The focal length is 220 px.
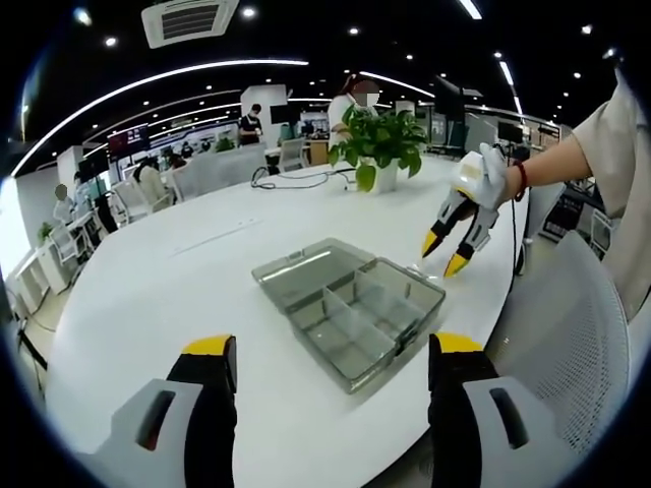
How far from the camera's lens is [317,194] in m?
0.746

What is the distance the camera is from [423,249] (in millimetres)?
333

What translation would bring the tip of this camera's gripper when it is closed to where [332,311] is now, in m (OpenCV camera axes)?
(-0.002, 0.026, 0.141)

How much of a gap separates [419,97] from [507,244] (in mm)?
5968

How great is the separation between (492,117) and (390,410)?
6.279 m

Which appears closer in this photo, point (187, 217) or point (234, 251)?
point (234, 251)

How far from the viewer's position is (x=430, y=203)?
0.634 meters

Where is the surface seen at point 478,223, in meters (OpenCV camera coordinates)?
(0.212, -0.029, 0.254)

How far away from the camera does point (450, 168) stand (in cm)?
126.1

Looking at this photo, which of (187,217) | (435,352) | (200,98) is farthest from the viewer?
(200,98)

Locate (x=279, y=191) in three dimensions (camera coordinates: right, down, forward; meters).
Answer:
(-0.206, -0.206, 0.825)

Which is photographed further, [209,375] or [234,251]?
[234,251]

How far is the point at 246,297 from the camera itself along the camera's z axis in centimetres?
31.0

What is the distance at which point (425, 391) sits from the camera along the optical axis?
16.6cm

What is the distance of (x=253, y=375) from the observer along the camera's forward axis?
0.195 meters

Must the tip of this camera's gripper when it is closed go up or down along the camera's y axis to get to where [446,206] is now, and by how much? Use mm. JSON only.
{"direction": "up", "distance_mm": 116}

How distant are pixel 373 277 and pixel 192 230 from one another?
0.550 meters

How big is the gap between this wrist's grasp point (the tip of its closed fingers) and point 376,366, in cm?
8.9

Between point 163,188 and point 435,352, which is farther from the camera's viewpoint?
point 163,188

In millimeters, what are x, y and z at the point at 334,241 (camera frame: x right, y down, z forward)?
(6, -3, 388)

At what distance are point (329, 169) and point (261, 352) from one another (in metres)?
1.116

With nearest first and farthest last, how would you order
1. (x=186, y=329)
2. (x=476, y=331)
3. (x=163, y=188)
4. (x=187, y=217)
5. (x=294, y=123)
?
(x=476, y=331) → (x=186, y=329) → (x=187, y=217) → (x=163, y=188) → (x=294, y=123)

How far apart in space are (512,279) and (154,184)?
2.394 m

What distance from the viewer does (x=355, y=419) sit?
0.151m

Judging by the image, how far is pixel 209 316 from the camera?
0.889 ft

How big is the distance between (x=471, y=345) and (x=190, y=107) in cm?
684.7

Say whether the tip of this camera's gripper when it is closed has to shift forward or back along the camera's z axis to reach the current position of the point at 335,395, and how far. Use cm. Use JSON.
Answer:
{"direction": "forward", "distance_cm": 6.0}
